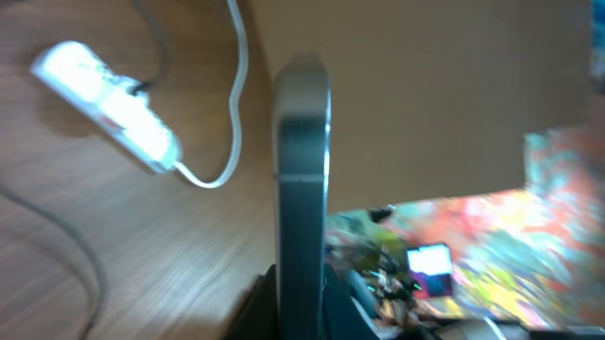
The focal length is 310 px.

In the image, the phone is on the right.
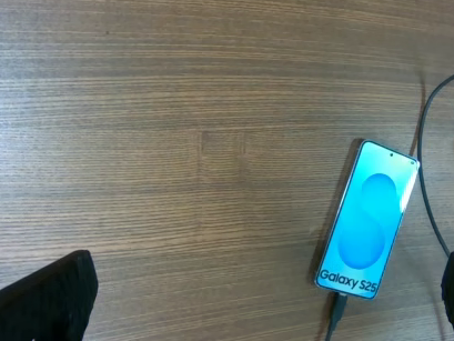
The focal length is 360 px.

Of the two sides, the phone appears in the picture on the right.
